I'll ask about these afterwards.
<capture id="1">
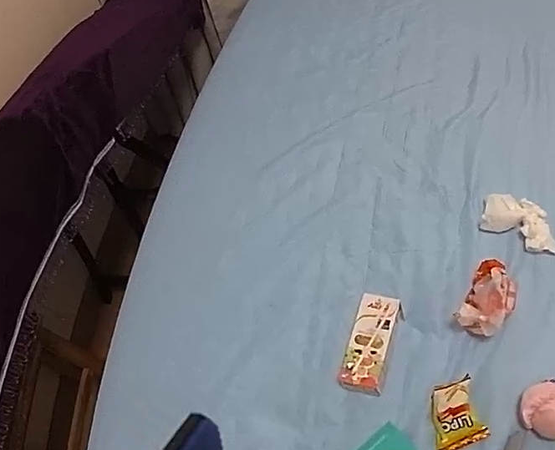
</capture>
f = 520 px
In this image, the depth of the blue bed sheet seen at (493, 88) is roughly 79.4 cm.
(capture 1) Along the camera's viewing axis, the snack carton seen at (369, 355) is 58.4 cm out.
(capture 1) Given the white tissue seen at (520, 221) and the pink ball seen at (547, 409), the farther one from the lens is the white tissue.
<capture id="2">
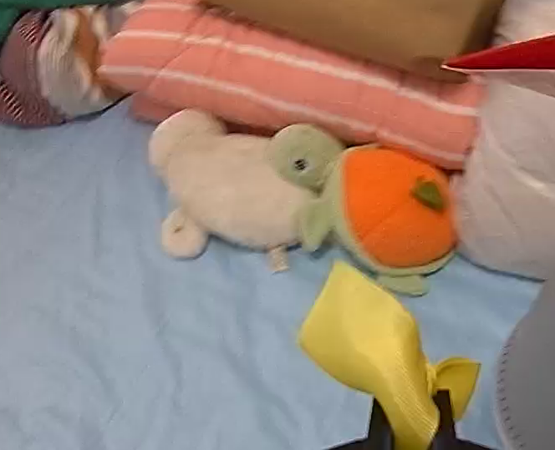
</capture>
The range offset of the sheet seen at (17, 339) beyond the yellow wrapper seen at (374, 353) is 55.7 cm.
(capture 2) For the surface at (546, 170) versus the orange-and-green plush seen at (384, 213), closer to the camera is the surface at (546, 170).
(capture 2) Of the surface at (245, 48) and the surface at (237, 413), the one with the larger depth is the surface at (245, 48).
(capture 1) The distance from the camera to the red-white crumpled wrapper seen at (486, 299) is 55.3 cm.
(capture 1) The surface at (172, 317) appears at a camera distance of 74.0 cm.
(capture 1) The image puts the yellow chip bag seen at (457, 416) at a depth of 52.4 cm.
